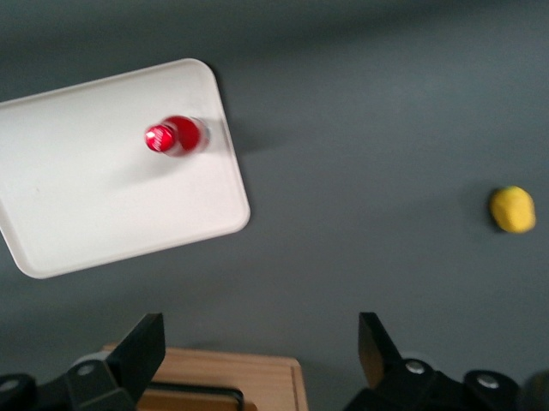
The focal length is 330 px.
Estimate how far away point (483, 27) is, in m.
0.500
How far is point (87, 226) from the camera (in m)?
0.516
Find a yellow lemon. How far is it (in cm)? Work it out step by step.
Position in the image: (512, 209)
Edge pixels: (506, 187), (516, 233)
Size in the image = √((516 − 506)² + (233 − 187)²) = 47 px
Actual size ≈ 7.9 cm
Depth = focal length × actual size / size in the image = 330 × 7.9 / 47 = 55.5 cm
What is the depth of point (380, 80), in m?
0.504
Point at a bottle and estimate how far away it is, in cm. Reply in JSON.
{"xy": [175, 137], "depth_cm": 33.6}
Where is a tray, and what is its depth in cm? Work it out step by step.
Position in the image: (103, 197)
Edge pixels: (91, 82), (134, 256)
Size in the image = √((134 − 91)² + (256 − 82)²) = 179 px
Actual size ≈ 26.9 cm
Depth = focal length × actual size / size in the image = 330 × 26.9 / 179 = 49.6 cm
